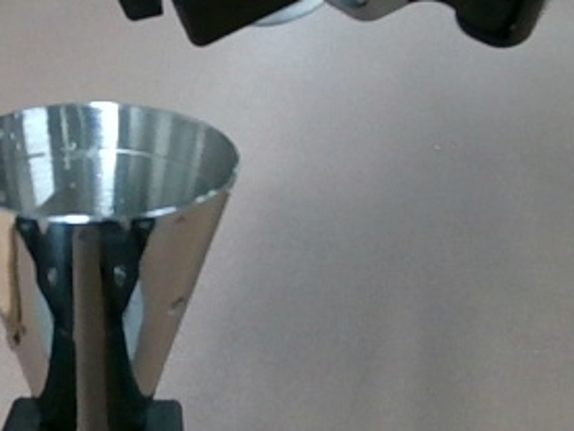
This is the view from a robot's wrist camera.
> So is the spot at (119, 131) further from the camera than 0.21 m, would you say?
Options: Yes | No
No
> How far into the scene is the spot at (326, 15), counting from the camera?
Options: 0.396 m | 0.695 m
0.695 m
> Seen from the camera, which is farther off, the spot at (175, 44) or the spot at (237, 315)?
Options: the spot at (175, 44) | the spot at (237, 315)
the spot at (175, 44)
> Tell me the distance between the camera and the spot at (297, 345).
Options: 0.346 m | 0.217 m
0.346 m
